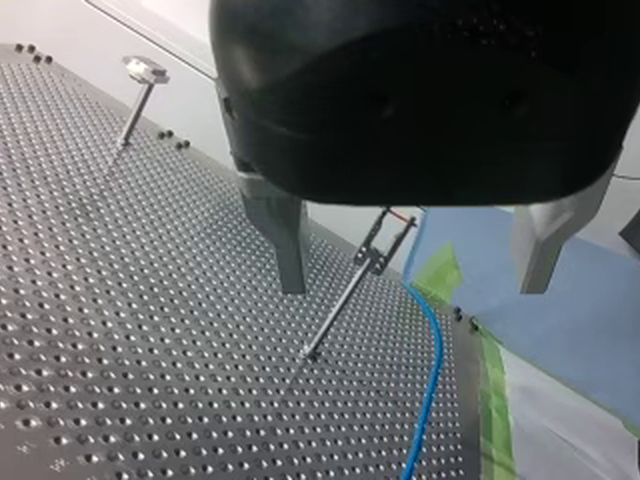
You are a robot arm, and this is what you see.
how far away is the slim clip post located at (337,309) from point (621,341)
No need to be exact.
~82cm
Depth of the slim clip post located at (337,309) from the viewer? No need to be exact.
~57cm
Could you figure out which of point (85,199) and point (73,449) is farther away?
point (85,199)
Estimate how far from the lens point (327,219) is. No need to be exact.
~142cm
